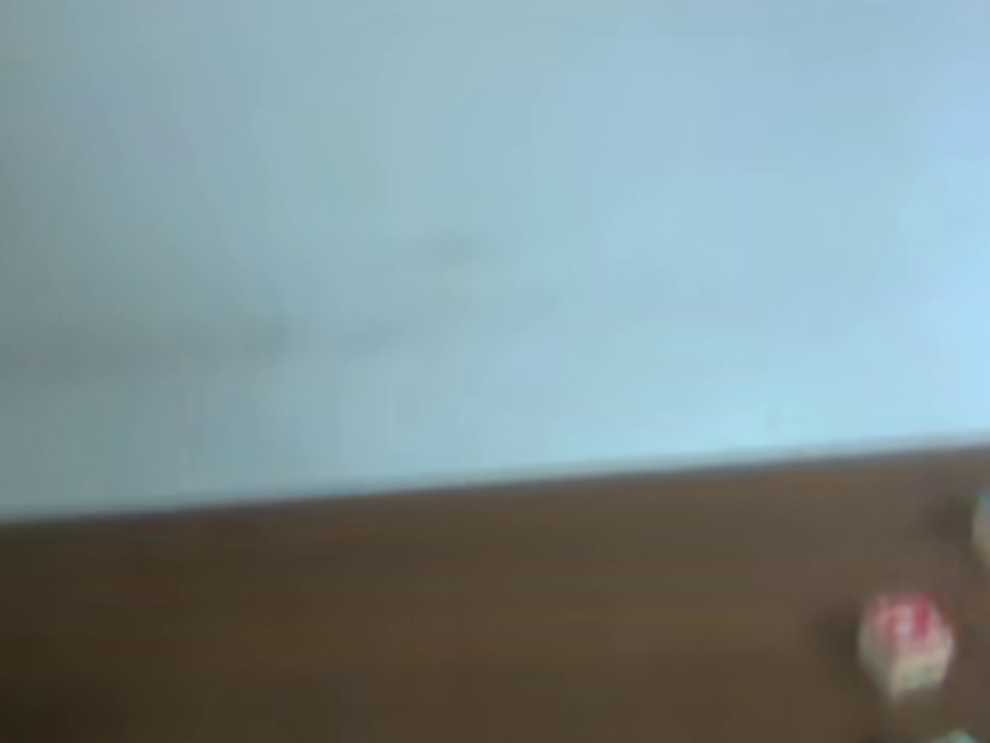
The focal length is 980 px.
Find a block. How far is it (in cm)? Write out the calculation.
Location: (900, 629)
Edge pixels: (906, 593), (906, 693)
Size in the image = 693 - 593 = 100 px
Real size: about 4.9 cm
Depth = focal length * real size / size in the image = 980 * 4.9 / 100 = 48.0 cm
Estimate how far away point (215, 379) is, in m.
0.626
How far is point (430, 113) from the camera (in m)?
0.509
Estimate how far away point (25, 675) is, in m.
0.591
